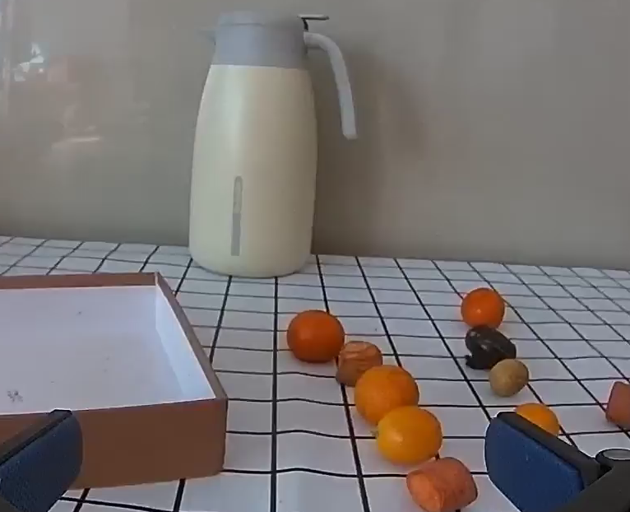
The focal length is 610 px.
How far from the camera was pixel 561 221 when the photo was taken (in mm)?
782

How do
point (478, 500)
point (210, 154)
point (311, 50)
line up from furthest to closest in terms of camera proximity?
point (311, 50)
point (210, 154)
point (478, 500)

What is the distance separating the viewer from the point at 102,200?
2.448ft

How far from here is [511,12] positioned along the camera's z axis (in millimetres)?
713

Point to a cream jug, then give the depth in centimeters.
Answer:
[254, 161], 60.3 centimeters

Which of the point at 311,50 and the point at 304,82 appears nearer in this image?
the point at 304,82

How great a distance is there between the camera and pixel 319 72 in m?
0.692

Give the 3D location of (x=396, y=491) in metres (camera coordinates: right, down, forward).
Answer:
(0.044, 0.123, 0.306)

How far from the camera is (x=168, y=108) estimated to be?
2.374 ft

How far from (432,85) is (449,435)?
1.610 feet

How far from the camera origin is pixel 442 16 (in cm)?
71.1

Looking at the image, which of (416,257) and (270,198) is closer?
(270,198)

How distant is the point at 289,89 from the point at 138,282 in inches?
10.04

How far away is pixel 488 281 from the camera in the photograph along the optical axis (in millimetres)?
690

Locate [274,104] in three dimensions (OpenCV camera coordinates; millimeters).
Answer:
(-40, -150, 598)

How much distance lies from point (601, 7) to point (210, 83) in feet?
1.723

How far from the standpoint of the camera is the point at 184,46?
0.706 m

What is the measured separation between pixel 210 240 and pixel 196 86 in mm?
213
